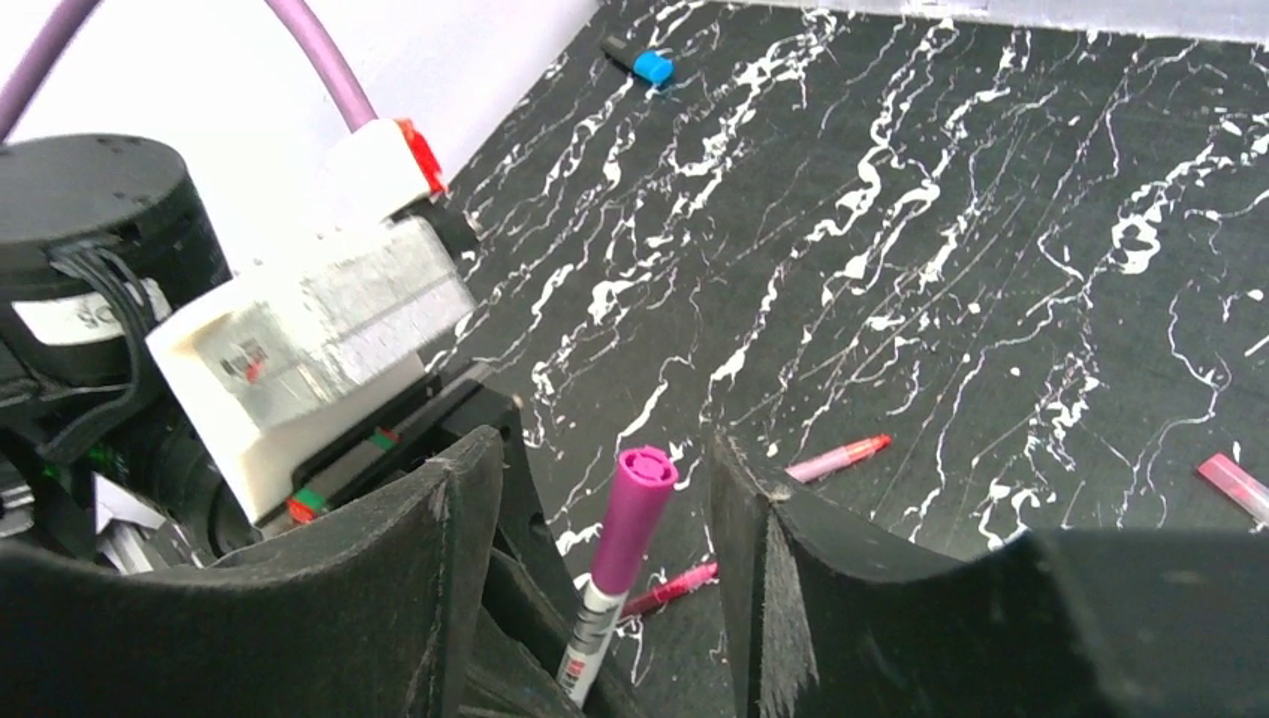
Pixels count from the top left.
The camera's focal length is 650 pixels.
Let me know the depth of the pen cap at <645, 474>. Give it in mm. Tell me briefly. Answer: Roughly 135 millimeters.
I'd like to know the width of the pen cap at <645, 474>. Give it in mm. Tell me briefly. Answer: roughly 11 millimeters
